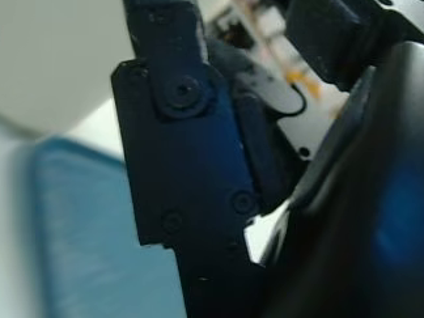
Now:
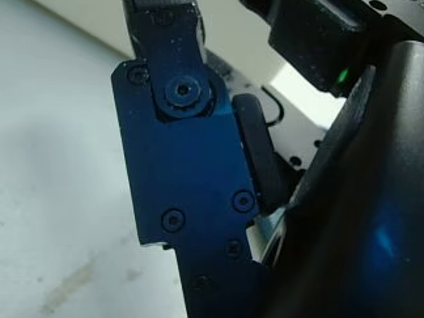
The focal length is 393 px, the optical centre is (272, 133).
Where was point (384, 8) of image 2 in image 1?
on the gripper
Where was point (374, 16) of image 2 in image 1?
on the gripper
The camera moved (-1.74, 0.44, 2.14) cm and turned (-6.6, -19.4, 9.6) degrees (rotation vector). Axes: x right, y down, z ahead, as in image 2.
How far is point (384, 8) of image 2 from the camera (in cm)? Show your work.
In image 1: it moves with the camera, so can't triangulate
Depth ≈ 8.9 cm
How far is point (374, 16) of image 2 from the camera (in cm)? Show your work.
In image 1: it moves with the camera, so can't triangulate
Depth ≈ 8.7 cm
